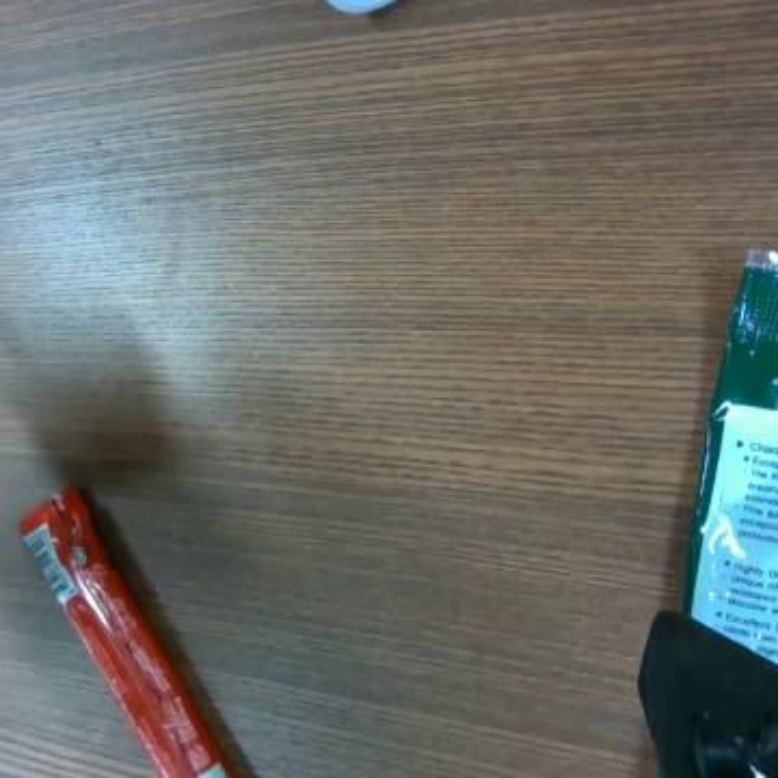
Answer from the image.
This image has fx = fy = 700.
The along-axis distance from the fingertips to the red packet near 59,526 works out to 15.8 cm.
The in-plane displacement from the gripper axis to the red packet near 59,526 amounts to 9.9 cm to the left and 9.5 cm down.
